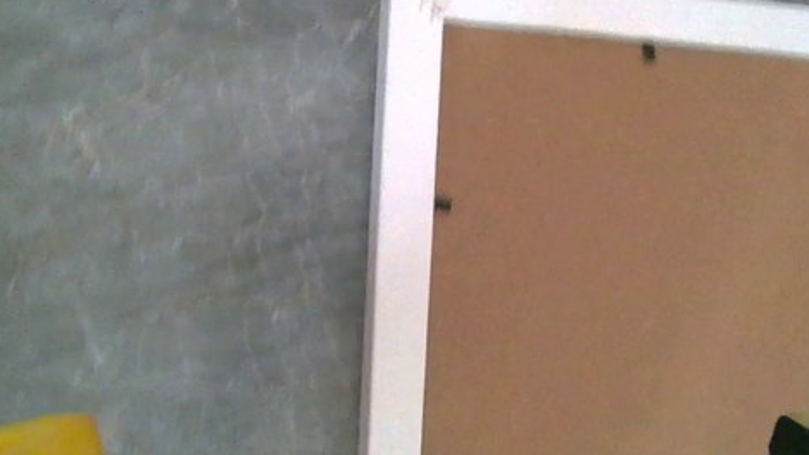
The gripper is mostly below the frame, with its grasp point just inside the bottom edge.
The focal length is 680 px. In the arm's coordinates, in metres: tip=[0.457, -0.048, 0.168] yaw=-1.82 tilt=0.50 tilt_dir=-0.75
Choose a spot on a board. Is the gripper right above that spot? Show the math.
Board: pixel (694, 300)
Where the gripper would land: (329, 290)
Gap right in the picture ≈ 0.136 m
Gap up in the picture ≈ -0.008 m
Picture right, in the arm's axes = (cos(yaw), sin(yaw)) = (cos(-1.82), sin(-1.82)) = (-0.247, -0.969)
Picture up, in the arm's axes = (-sin(yaw), cos(yaw)) = (0.969, -0.247)
Move = gap right × picture right + gap up × picture up = 0.136 × (-0.247, -0.969) + (-0.008) × (0.969, -0.247) = (-0.041, -0.130) m
Goal = tip + move = (0.457, -0.048) + (-0.041, -0.130) = (0.416, -0.178) m
Length of the move = √((-0.041)² + (-0.130)²) = 0.136 m
Lined up (within 0.02 m)? 0.136 ≥ 0.02, so no
